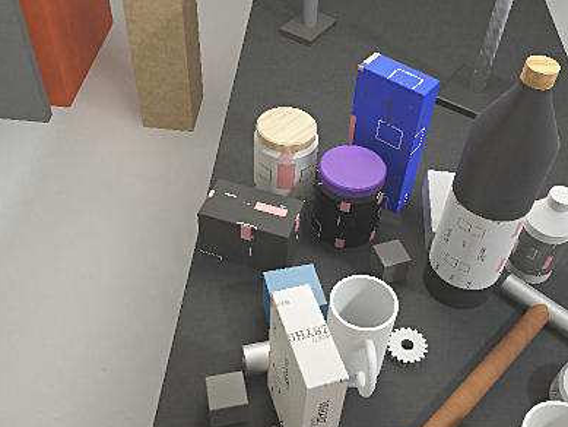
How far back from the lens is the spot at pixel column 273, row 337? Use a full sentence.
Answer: From the lens, the spot at pixel column 273, row 337 is about 57.3 cm away.
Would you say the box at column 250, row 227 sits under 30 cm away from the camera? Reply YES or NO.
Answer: NO.
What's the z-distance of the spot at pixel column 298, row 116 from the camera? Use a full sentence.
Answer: The estimated depth of the spot at pixel column 298, row 116 from the camera is 77.7 cm.
